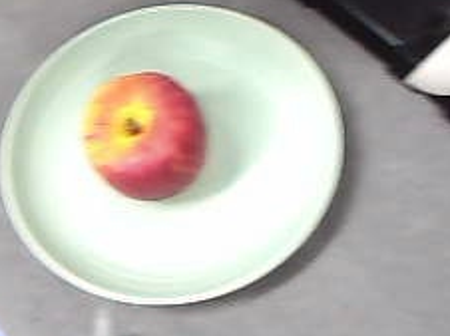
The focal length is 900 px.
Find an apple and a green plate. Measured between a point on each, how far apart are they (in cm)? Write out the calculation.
Apple: at (142, 122), depth ≈ 49.4 cm
Green plate: at (190, 247), depth ≈ 51.9 cm
Gap in the image plane ≈ 7.7 cm
Depth gap = 51.9 - 49.4 = 2.5 cm
Total distance = √(gap in the image plane² + depth gap²) = √(7.7² + 2.5²) = 8.1 cm
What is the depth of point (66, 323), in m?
0.522
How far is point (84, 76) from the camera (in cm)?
57.5
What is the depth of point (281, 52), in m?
0.545
